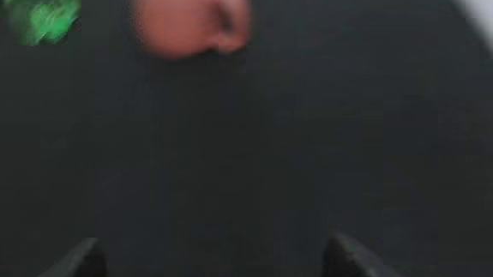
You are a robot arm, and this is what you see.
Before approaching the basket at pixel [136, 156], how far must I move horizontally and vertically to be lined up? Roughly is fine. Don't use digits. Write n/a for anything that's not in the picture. n/a
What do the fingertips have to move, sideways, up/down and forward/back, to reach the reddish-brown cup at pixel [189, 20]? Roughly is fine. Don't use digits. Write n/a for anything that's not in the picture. Left by two centimetres, up by five centimetres, forward by twenty-two centimetres.
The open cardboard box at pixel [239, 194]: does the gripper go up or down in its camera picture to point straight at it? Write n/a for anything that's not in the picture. n/a
